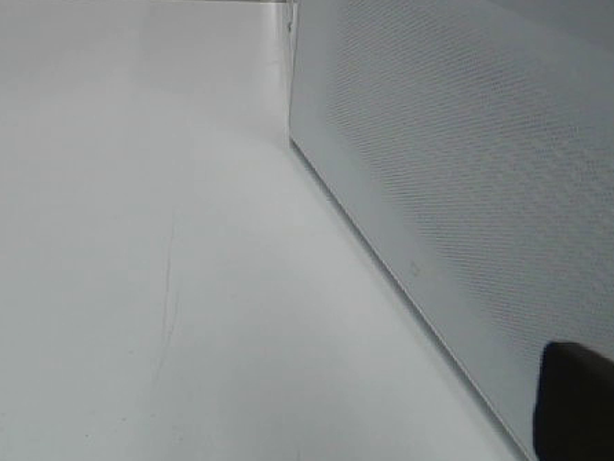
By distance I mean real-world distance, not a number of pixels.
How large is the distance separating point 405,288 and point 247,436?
0.144 metres

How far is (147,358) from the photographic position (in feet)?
1.340

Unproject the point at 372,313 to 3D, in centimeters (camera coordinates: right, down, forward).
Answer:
(4.2, 5.3, 44.3)

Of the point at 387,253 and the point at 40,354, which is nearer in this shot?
the point at 40,354

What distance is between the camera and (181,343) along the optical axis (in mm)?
418

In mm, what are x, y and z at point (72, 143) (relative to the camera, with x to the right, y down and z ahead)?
(-186, -69, 526)

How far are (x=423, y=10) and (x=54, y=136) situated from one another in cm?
32.2

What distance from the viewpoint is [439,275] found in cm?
41.2

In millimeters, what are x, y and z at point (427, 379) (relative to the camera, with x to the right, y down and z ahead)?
(71, 88, 417)

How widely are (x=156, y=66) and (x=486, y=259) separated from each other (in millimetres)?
366

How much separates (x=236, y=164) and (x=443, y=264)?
19.4 cm

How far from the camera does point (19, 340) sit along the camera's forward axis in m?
0.409

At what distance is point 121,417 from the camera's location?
1.258 ft

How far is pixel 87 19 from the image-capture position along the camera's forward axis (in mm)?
638

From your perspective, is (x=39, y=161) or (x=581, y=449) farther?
(x=39, y=161)

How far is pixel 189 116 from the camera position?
21.92 inches

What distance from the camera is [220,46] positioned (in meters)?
0.625

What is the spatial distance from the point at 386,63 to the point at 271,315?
0.171m

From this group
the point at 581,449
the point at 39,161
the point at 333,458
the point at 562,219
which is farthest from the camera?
the point at 39,161

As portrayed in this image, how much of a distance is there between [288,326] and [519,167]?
0.595ft

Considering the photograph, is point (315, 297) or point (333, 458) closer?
point (333, 458)

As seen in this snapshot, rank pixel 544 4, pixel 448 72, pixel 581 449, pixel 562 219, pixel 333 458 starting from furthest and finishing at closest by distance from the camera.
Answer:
1. pixel 333 458
2. pixel 448 72
3. pixel 562 219
4. pixel 544 4
5. pixel 581 449

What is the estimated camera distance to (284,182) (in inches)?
20.27
